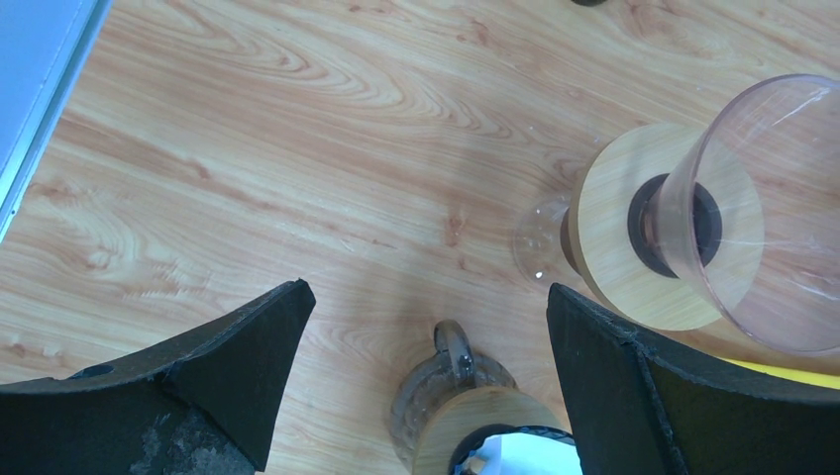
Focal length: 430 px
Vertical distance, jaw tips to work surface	8.4 inches.
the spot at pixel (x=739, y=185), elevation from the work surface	5.7 inches.
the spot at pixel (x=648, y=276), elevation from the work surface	5.7 inches.
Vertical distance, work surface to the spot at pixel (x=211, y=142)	0.0 inches.
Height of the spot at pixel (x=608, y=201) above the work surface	5.7 inches.
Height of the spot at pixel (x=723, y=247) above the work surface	5.7 inches.
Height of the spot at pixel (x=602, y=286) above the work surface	5.7 inches.
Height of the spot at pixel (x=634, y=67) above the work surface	0.0 inches.
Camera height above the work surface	14.2 inches.
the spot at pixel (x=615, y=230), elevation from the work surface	5.7 inches.
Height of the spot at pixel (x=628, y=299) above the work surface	5.7 inches.
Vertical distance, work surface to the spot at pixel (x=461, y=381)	3.2 inches.
